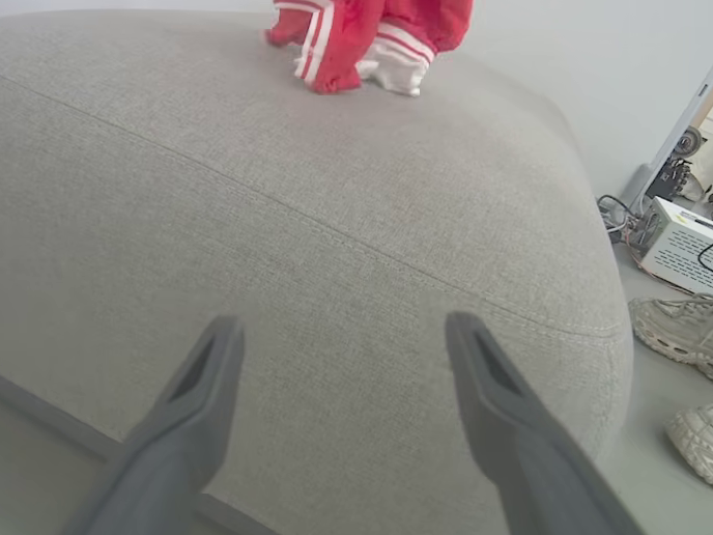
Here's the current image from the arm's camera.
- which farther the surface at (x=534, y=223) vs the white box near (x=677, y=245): the white box near (x=677, y=245)
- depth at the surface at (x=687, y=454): 29in
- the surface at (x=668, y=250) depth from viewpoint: 54in
